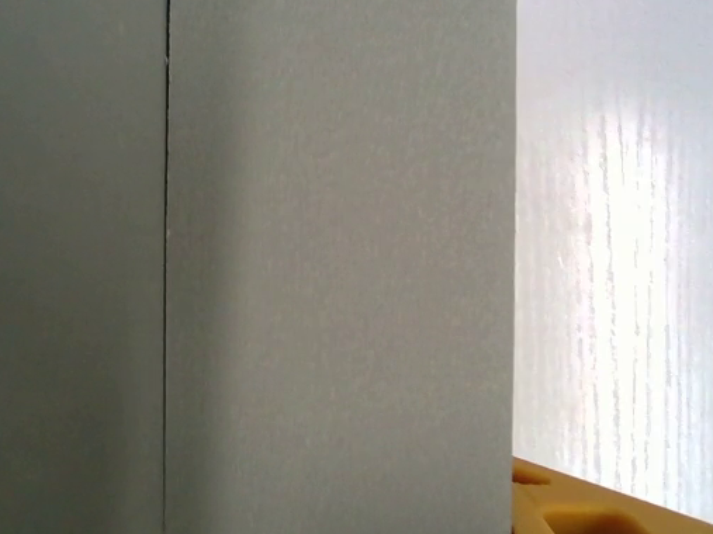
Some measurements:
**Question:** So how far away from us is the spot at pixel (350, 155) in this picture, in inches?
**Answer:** 2.6 in

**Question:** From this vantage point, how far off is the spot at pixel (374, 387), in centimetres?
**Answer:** 6.5 cm

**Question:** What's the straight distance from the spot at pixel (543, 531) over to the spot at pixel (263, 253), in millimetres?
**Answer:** 47 mm

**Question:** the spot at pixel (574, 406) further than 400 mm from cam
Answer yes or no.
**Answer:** no

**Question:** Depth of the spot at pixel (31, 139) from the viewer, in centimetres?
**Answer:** 6.1 cm

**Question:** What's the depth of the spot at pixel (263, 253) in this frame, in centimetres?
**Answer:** 6.4 cm

